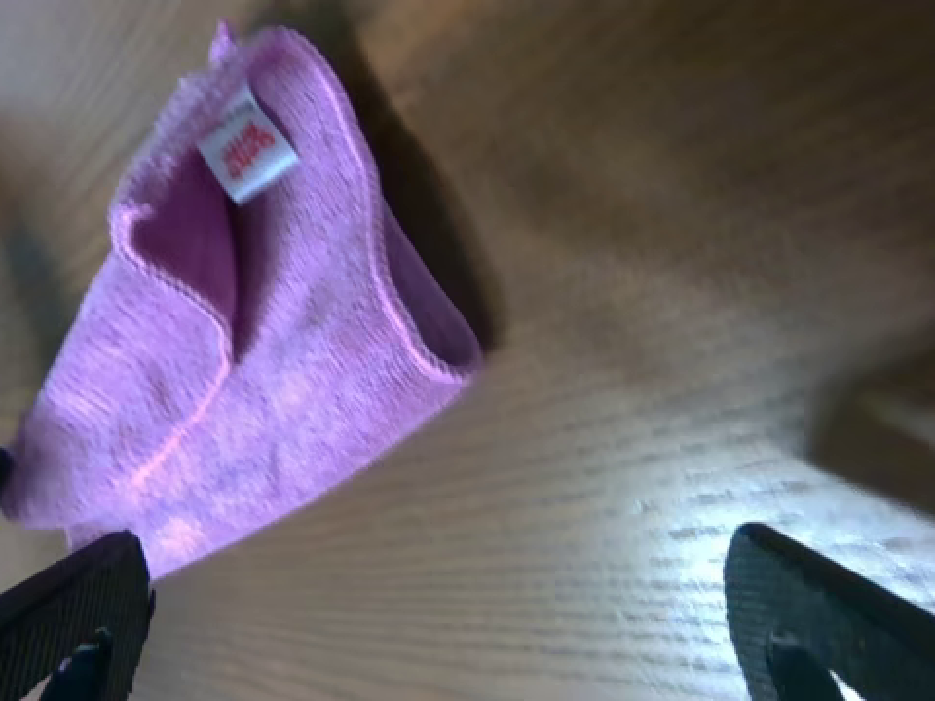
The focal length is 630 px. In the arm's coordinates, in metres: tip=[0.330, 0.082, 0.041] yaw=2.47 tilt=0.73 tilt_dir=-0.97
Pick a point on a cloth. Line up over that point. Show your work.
Cloth: at (271, 343)
Going straight down, the gripper lands at: (592, 466)
Gap right in the image ≈ -0.088 m
Gap up in the image ≈ 0.017 m
Image right, in the arm's axes = (cos(yaw), sin(yaw)) = (cos(2.47), sin(2.47)) = (-0.783, 0.622)
Image up, in the arm's axes = (-sin(yaw), cos(yaw)) = (-0.622, -0.783)
Move = gap right × image right + gap up × image up = -0.088 × (-0.783, 0.622) + 0.017 × (-0.622, -0.783) = (0.058, -0.068) m
New position = tip + move = (0.330, 0.082) + (0.058, -0.068) = (0.388, 0.014) m
Length of the move = √(0.058² + (-0.068)²) = 0.089 m
Already lined up (within 0.02 m)? 0.089 ≥ 0.02, so no
